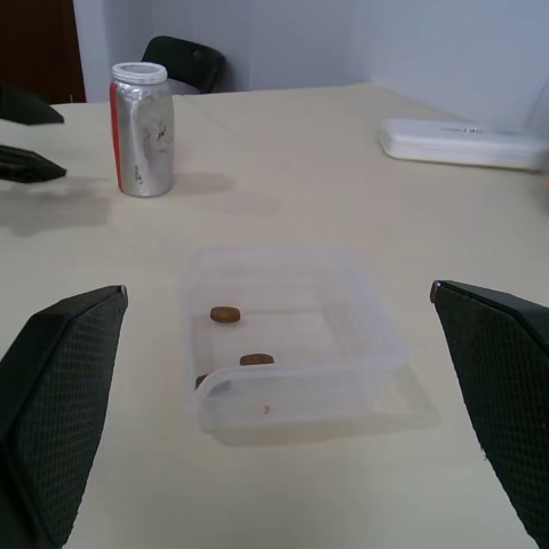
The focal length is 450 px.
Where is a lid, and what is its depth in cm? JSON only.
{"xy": [140, 73], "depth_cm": 37.0}
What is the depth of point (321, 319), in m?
0.297
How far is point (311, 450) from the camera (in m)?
0.217
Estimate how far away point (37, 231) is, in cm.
36.6
